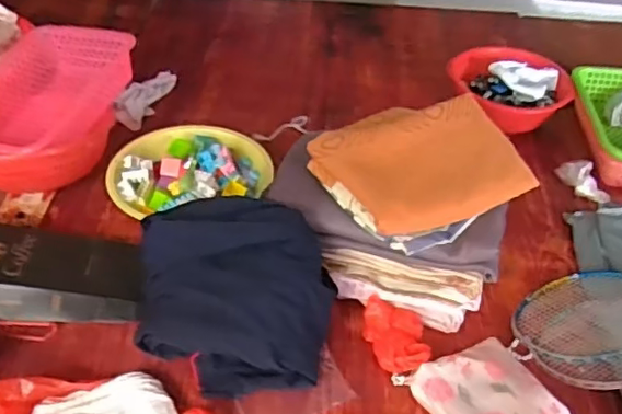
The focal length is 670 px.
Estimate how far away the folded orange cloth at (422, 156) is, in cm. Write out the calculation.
Edge pixels: (332, 195), (507, 137)
True span ≈ 26.0 cm
Span in pixels = √((507 - 332)² + (195 - 137)²) = 184 px
Depth = focal length × true span / span in pixels = 670 × 26.0 / 184 = 94.7 cm
